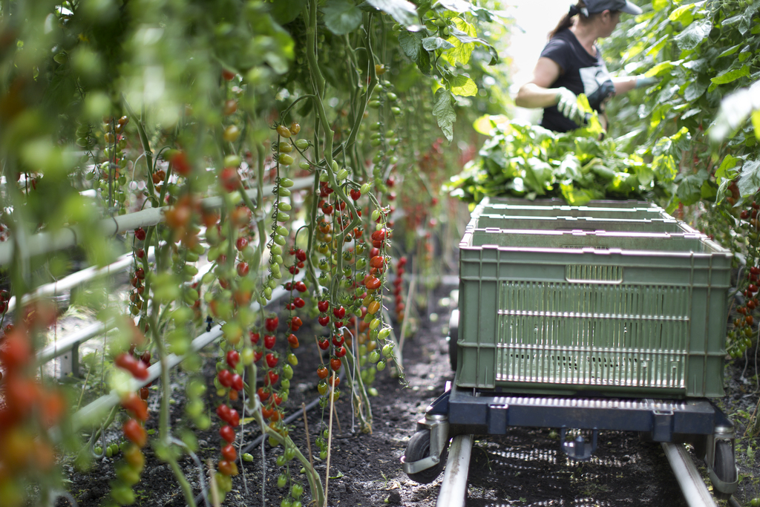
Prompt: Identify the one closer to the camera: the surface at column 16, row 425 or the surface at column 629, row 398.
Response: the surface at column 16, row 425

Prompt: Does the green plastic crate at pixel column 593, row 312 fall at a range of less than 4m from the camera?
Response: yes

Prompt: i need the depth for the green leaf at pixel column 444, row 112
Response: 1.64m

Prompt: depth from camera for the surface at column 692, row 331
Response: 1.63m

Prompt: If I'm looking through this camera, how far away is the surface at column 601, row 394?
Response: 1.69m

